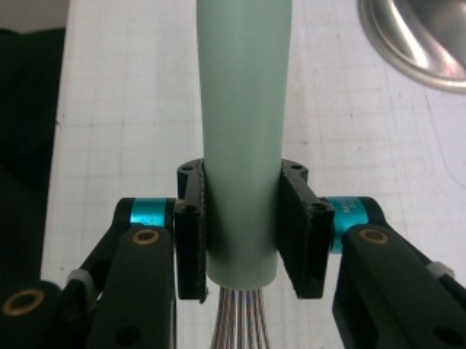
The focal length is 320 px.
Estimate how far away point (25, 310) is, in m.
0.051
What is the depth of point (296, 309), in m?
0.193
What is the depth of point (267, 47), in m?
0.077
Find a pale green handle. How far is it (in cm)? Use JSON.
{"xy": [243, 25], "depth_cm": 7.4}
